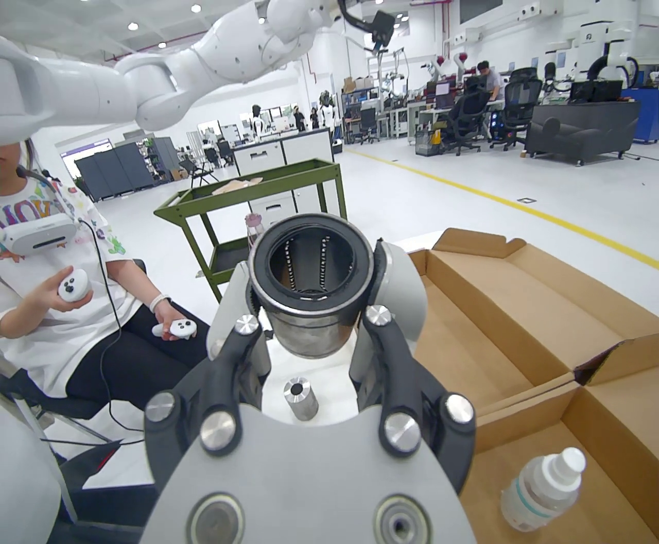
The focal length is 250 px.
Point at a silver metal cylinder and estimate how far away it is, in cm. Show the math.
Pixel: (298, 391)
Edge pixels: (292, 378), (309, 419)
Apparent span = sqrt((309 - 292)^2 + (419 - 378)^2) = 44 px
Actual span: about 6.1 cm
Distance from the camera = focal length * actual span / apparent span = 250 * 6.1 / 44 = 34.7 cm
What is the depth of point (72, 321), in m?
0.573
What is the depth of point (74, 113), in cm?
32.8
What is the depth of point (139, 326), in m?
0.700
